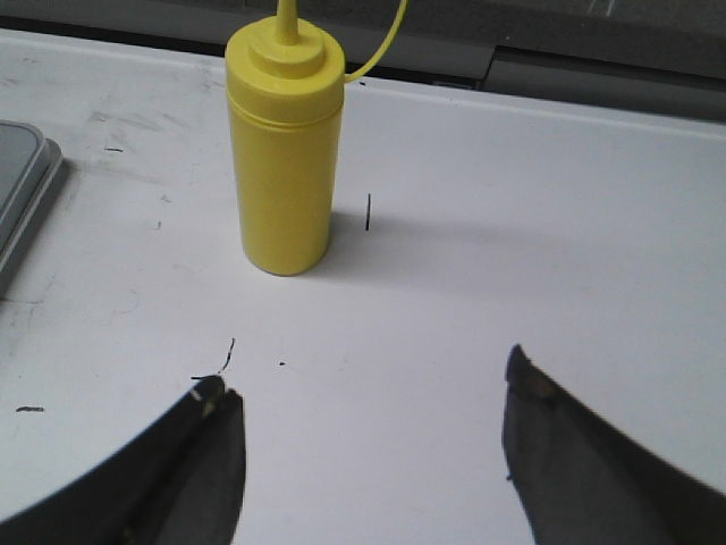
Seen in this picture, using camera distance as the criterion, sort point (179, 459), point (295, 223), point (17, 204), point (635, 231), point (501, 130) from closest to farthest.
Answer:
point (179, 459), point (295, 223), point (17, 204), point (635, 231), point (501, 130)

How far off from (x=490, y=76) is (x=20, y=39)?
1.413ft

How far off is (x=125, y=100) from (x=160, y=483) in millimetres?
468

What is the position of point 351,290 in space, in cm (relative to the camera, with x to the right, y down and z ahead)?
(-0.6, 2.2, 40.0)

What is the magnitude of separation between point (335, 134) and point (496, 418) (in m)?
0.20

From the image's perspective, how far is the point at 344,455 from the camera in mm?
334

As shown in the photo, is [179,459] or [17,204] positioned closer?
[179,459]

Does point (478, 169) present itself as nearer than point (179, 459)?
No

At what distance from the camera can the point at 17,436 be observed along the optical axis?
31.9cm

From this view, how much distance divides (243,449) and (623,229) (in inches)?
16.84

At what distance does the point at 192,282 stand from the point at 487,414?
0.710 ft

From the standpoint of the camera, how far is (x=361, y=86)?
1.723ft

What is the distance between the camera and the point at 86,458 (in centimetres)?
31.7

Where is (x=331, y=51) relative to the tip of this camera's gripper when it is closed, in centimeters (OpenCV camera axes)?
(-1.7, -13.7, 16.8)

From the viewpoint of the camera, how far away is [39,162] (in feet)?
1.28

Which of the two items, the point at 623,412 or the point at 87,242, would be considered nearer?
the point at 623,412

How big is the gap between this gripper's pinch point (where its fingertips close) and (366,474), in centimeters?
23.3

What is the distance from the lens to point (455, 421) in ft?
1.16

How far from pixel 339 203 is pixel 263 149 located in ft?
0.51

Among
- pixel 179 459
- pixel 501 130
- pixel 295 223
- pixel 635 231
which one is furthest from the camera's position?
pixel 501 130

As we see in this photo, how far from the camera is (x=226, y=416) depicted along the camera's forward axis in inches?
4.05

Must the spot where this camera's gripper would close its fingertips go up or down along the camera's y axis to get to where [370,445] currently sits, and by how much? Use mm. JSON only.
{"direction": "down", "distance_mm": 81}

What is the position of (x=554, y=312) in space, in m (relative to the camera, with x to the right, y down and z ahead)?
(0.142, 0.039, 0.409)

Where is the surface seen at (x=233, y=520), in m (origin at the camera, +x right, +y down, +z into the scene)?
(-0.024, 0.050, 0.108)

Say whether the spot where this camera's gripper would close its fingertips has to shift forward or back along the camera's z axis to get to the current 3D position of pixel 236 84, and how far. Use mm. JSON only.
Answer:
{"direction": "forward", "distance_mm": 154}

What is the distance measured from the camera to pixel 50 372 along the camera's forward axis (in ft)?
1.12

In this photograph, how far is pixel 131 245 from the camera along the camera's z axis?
39.9 cm
